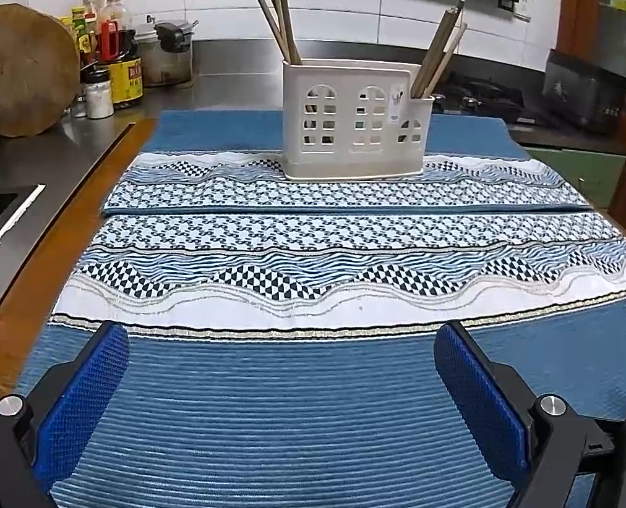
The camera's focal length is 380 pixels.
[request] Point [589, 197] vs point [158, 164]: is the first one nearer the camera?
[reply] No.
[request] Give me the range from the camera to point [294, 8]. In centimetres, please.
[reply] Point [294, 8] sits about 106.1 cm away.
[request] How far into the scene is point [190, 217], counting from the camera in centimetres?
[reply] 38.8 cm or so.
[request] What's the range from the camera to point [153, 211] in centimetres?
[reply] Around 38.8 cm.
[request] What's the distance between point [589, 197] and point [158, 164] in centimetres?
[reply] I get 129.5 cm.
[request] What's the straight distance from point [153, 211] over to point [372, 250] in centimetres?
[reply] I get 23.5 cm.
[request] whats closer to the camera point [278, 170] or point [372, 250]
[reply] Point [372, 250] is closest.
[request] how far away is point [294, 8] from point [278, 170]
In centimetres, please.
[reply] Straight line: 89.5 cm.
